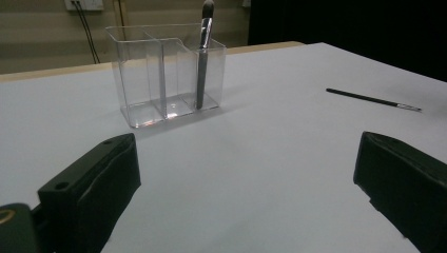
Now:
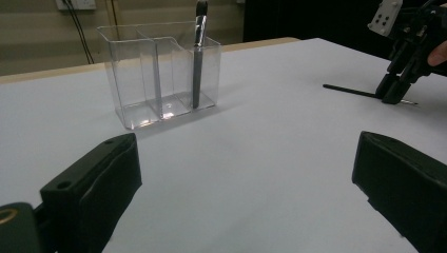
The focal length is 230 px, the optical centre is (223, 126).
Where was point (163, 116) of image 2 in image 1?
[167, 116]
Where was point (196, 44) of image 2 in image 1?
[201, 46]
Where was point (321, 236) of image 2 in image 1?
[320, 238]
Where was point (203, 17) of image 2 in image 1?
[209, 19]
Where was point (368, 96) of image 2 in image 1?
[369, 100]
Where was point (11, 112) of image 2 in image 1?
[19, 108]
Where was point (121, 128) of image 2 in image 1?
[126, 126]
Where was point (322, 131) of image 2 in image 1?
[324, 134]
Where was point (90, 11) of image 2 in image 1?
[97, 11]
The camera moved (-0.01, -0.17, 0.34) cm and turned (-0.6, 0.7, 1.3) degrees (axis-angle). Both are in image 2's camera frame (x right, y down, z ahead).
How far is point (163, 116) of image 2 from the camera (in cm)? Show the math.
Same point in image 1: (167, 116)
Lens distortion: small
With the camera's turn undone = (167, 116) rotated by (0.6, -0.7, -1.3) degrees = (164, 115)
Shift in x = 164 - 163 = 1 px, too small to triangulate
Estimated depth: about 28.1 cm
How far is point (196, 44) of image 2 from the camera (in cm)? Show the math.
Same point in image 1: (201, 46)
Lens distortion: small
With the camera's turn undone = (201, 46) rotated by (0.6, -0.7, -1.3) degrees = (196, 44)
Shift in x = 196 - 196 = 0 px, too small to triangulate
Estimated depth: about 29.5 cm
